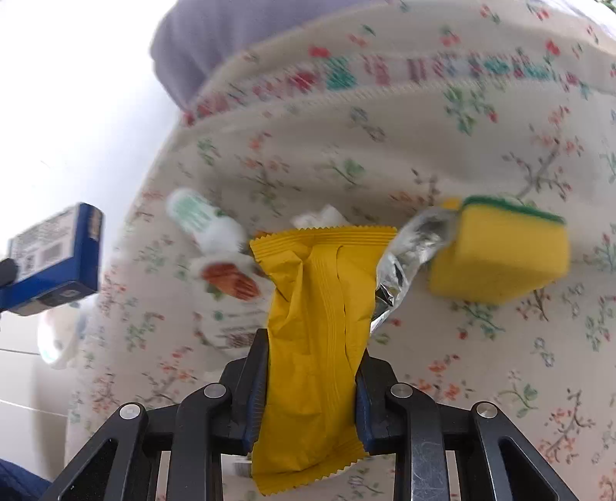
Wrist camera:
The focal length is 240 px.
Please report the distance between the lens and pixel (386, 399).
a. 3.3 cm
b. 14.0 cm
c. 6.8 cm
c
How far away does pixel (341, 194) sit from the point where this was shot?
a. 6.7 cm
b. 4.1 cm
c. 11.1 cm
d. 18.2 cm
d
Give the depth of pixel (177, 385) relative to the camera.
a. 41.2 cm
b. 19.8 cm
b
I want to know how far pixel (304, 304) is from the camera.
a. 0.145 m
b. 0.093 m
b
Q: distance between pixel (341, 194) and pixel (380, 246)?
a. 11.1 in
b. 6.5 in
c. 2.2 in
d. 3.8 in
d
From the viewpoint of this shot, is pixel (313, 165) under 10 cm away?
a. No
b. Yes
a
